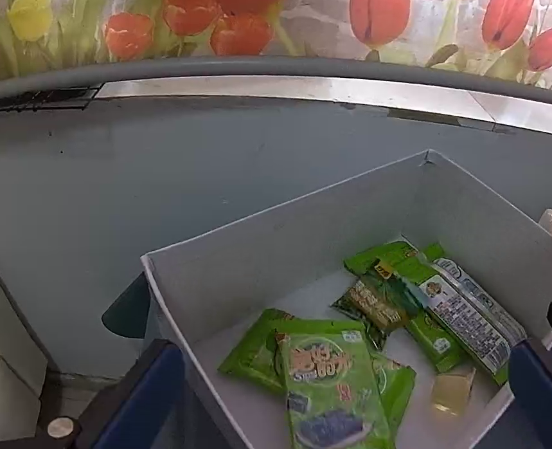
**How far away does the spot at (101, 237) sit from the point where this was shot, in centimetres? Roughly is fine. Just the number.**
52

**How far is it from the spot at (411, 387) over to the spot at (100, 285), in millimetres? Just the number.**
495

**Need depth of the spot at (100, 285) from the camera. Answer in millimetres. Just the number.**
589

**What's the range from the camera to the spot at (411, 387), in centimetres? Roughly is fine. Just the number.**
29

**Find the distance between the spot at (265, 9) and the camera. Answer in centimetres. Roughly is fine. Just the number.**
32

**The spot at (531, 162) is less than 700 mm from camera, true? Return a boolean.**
True

